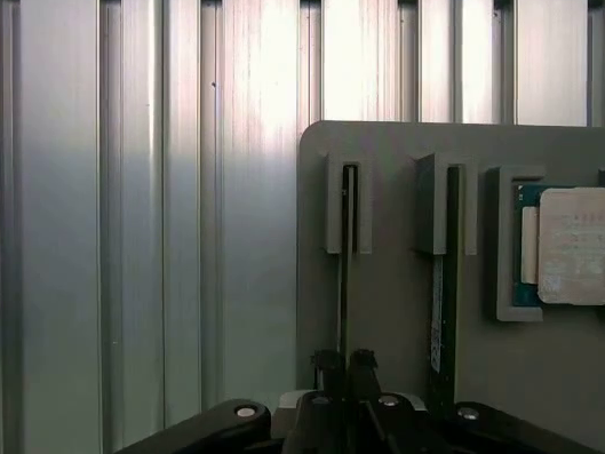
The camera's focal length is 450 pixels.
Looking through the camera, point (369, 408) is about 4 inches away.
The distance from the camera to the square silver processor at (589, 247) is 6 inches.
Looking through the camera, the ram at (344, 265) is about 6 inches away.
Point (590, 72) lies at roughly 7 inches from the camera.
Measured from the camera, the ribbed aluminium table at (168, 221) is 7 inches away.
